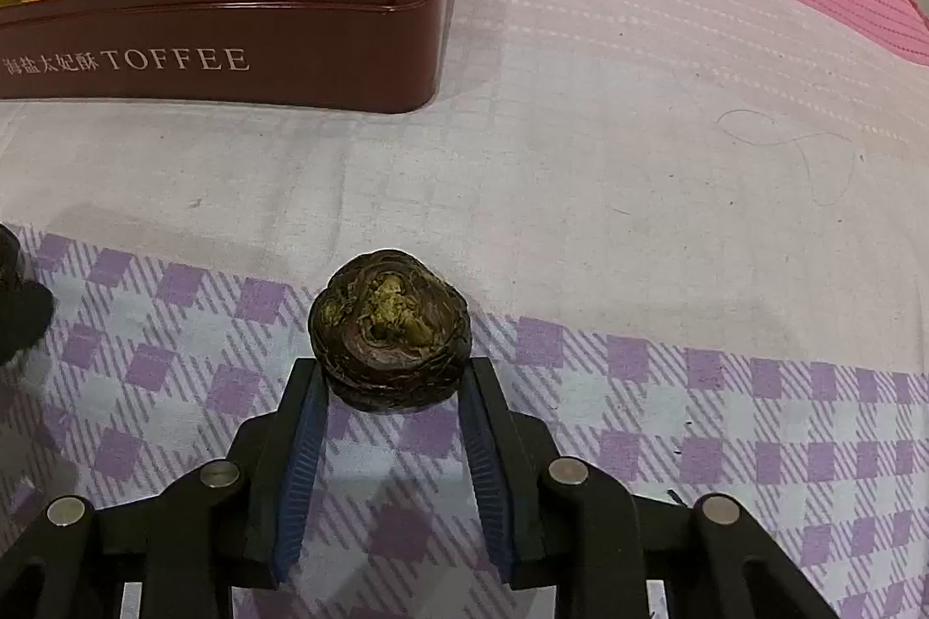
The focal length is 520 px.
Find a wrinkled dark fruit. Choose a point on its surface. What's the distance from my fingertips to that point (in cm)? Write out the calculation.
Where the fingertips would meet: pixel (396, 386), depth ~ 12.9 cm
Wrinkled dark fruit: pixel (387, 326), depth ~ 11.2 cm
Forward = object depth - fingertip depth = 11.2 - 12.9 = -1.7 cm
Right of the fingertips ~ -0.2 cm
Down from the fingertips ~ -1.8 cm
Total distance = sqrt(forward**2 + right**2 + down**2) = sqrt((-1.7)**2 + (-0.2)**2 + (-1.8)**2) = 2.5 cm
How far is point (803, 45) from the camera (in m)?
0.209
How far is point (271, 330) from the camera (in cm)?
13.6
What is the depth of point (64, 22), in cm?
14.9
